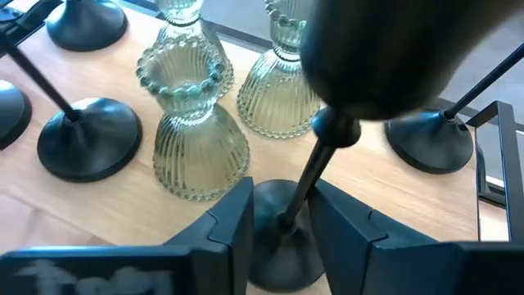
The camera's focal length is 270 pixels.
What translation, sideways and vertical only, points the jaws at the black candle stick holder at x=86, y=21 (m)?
left: 0.166 m, up: 0.076 m

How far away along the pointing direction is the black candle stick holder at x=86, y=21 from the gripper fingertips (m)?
approx. 0.163 m

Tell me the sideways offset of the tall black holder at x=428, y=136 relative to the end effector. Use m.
right: 0.114 m

